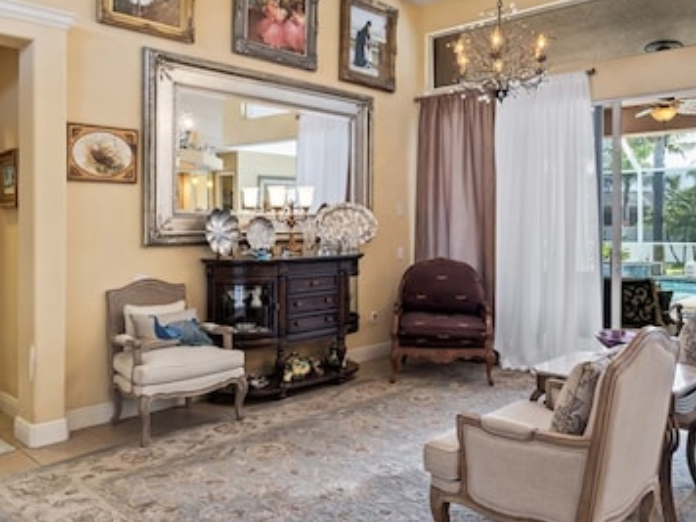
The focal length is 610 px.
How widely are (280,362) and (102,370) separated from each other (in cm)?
125

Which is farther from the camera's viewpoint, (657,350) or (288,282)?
(288,282)

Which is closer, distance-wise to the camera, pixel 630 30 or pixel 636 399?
pixel 636 399

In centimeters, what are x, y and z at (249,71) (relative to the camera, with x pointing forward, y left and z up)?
(492, 79, 154)

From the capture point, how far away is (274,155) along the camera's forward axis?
17.2 ft

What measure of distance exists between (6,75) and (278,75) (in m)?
1.98

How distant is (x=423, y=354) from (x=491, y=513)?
2811 millimetres

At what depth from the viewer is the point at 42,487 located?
3288 millimetres

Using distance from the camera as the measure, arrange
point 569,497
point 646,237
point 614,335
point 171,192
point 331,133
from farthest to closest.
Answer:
point 646,237, point 331,133, point 171,192, point 614,335, point 569,497

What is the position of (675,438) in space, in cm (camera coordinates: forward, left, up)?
(272, -150, -81)

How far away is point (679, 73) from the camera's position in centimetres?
460

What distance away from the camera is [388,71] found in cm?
605

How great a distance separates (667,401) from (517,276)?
10.6 feet

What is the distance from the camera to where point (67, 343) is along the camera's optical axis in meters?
4.13

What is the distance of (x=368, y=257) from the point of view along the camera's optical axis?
6.02 metres

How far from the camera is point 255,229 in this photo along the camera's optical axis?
16.2 ft

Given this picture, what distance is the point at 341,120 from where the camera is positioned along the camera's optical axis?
5719 millimetres

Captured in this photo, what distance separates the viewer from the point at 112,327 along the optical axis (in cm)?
429

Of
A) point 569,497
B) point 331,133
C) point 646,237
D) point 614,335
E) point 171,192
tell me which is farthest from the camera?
point 646,237

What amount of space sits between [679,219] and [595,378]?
9049mm

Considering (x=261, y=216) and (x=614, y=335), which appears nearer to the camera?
(x=614, y=335)

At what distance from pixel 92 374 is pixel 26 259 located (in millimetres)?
910

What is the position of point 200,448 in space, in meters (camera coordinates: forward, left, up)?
(3.79, 0.88, -1.12)
